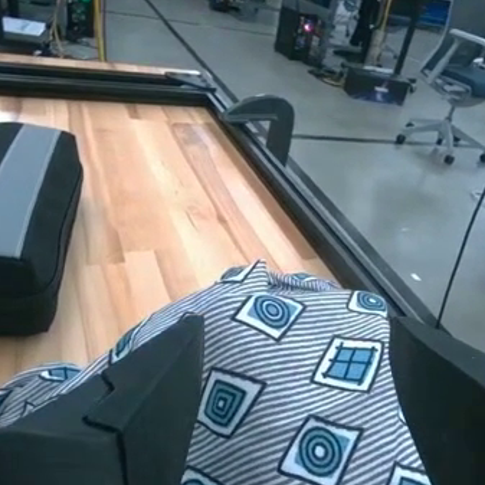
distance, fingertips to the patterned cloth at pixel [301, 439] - 3.0cm
